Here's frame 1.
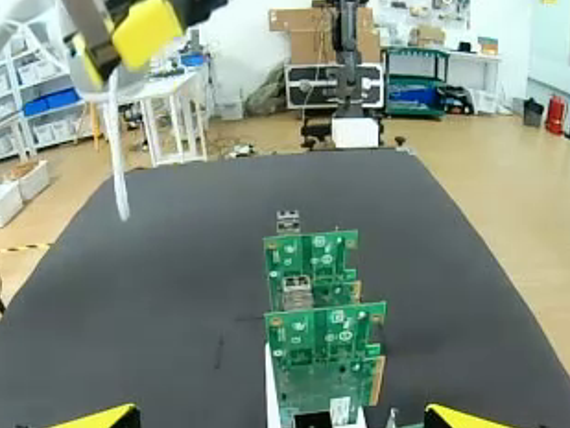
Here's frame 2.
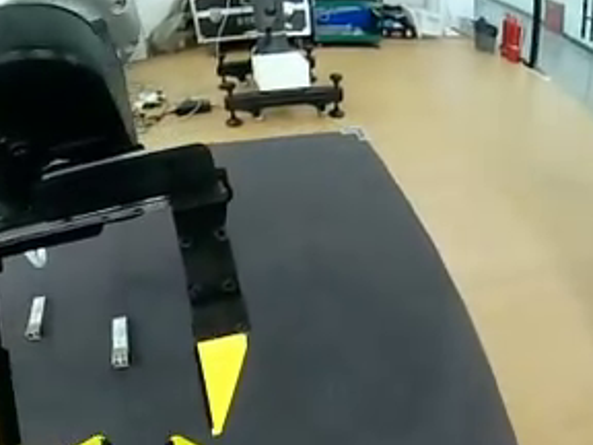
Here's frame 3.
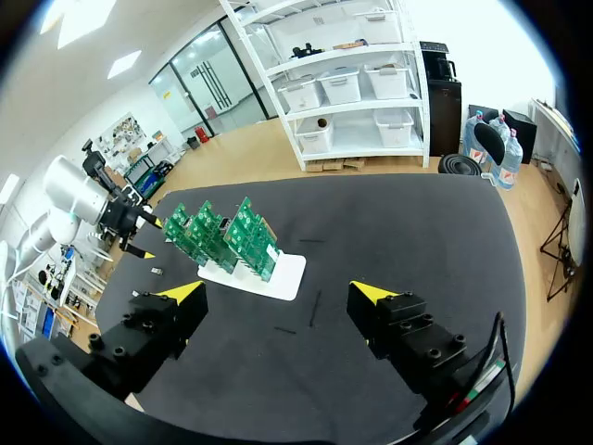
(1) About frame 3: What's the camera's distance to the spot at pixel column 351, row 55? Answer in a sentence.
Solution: Its depth is about 1.16 meters.
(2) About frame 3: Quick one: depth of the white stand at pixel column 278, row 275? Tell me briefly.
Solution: Maybe 0.31 meters.
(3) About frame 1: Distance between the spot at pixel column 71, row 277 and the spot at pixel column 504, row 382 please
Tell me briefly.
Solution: Around 0.56 meters.
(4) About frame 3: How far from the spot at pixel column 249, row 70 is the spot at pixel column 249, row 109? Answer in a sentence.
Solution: They're about 0.83 meters apart.
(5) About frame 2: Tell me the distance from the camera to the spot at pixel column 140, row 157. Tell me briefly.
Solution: Looks like 0.16 meters.
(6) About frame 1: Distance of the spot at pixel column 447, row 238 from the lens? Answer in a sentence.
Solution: The spot at pixel column 447, row 238 sits about 0.50 meters away.
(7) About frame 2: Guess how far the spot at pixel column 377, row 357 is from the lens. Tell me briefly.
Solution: Around 0.37 meters.
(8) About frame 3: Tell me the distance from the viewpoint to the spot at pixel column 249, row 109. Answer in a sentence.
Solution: That's 3.31 meters.
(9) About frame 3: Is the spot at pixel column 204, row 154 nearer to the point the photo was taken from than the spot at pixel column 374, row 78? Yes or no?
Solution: no
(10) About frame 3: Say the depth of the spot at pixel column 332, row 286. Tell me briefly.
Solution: Estimated at 0.27 meters.
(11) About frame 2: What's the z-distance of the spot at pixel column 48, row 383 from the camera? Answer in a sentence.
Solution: That's 0.32 meters.
